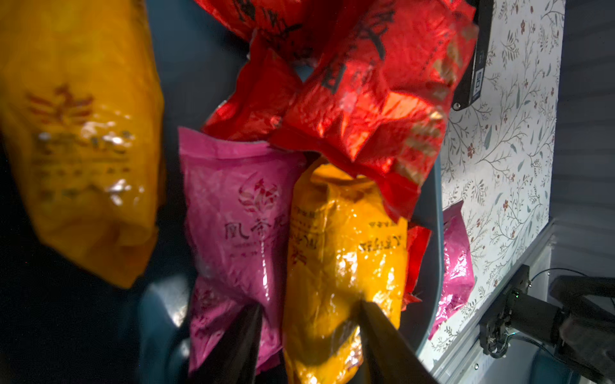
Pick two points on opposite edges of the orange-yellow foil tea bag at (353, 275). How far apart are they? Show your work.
Real size ~ 5.3 cm
Edges: (287, 270), (405, 279)
Size in the image = sqrt((405 - 287)**2 + (279 - 270)**2) = 118 px
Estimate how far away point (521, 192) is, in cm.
39.2
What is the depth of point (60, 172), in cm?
4.7
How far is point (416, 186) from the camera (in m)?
0.069
